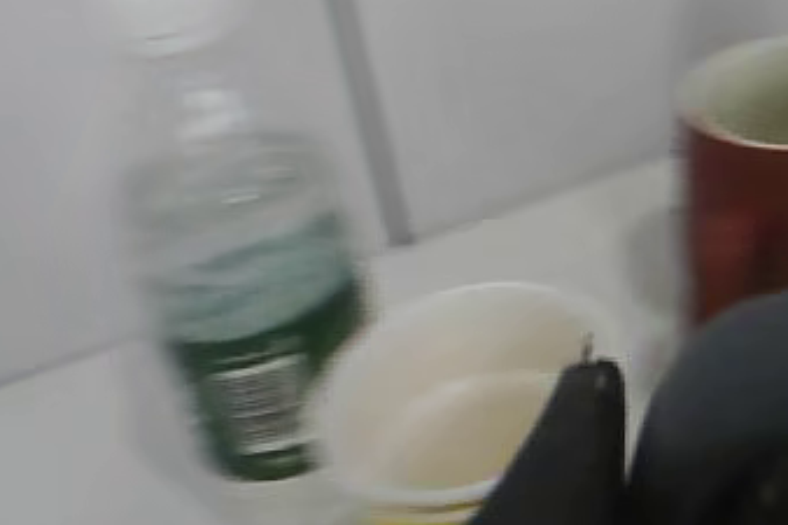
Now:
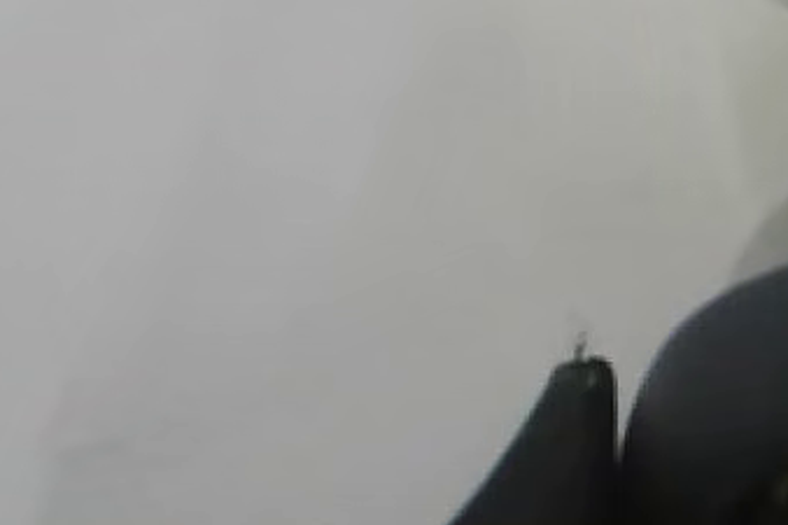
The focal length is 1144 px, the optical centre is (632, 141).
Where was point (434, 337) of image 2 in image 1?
out of view
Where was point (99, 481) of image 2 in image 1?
out of view
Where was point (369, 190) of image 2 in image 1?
out of view
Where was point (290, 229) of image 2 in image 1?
out of view
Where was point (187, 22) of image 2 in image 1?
out of view
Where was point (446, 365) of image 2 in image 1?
out of view
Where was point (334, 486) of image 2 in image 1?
out of view
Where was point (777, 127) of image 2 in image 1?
out of view
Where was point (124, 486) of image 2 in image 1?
out of view
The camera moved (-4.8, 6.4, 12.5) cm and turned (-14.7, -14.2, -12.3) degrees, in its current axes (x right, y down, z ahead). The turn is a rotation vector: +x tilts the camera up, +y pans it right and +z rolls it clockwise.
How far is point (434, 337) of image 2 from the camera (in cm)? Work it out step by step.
Match in image 1: out of view, so can't triangulate
Estimated depth ~ 17.2 cm
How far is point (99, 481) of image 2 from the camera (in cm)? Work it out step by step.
Match in image 1: out of view, so can't triangulate
Estimated depth ~ 15.9 cm
